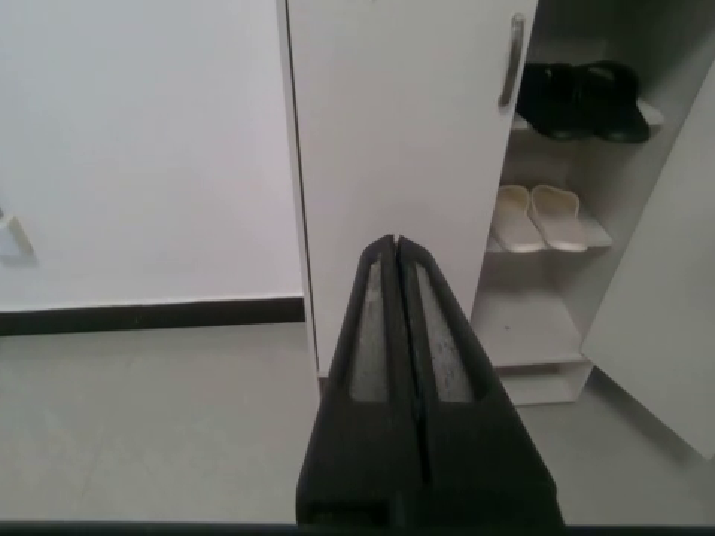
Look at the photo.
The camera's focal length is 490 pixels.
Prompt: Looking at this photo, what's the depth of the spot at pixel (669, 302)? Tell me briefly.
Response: The depth of the spot at pixel (669, 302) is 67.9 cm.

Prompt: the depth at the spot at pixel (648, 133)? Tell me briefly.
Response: The spot at pixel (648, 133) sits 58.9 cm from the camera.

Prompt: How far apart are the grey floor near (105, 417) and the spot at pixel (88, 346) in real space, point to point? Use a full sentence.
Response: The Euclidean distance from the grey floor near (105, 417) to the spot at pixel (88, 346) measures 19.4 cm.

